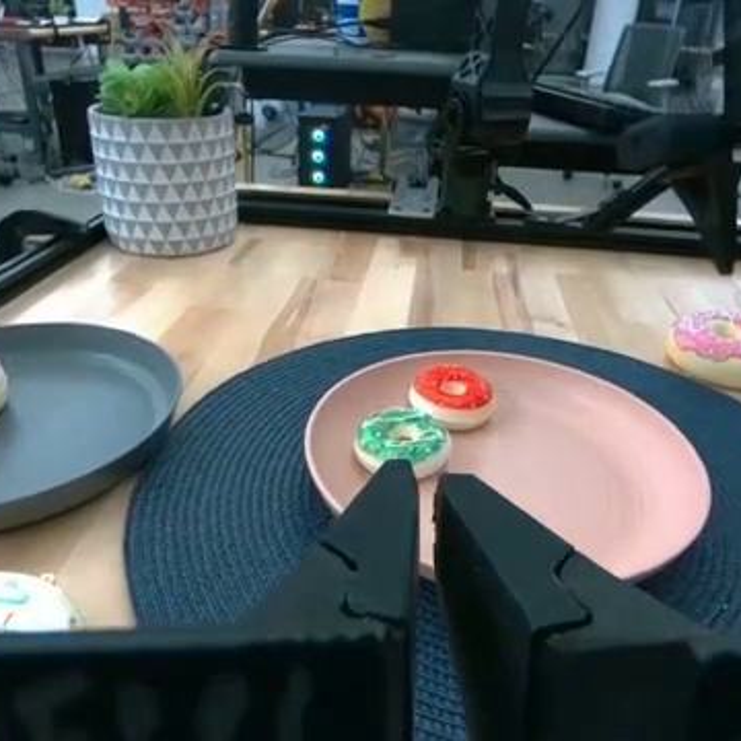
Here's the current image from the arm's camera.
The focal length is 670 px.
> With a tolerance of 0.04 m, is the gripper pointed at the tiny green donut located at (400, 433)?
no
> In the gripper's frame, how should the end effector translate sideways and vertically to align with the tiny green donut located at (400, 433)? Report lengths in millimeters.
4 mm to the right, 94 mm down
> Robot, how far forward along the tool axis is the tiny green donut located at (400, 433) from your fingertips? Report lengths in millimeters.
approx. 228 mm
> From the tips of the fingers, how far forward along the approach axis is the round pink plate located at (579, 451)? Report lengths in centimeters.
approx. 23.8 cm
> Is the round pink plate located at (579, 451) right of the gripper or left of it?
right
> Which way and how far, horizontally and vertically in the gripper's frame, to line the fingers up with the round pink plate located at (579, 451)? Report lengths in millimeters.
104 mm to the right, 110 mm down
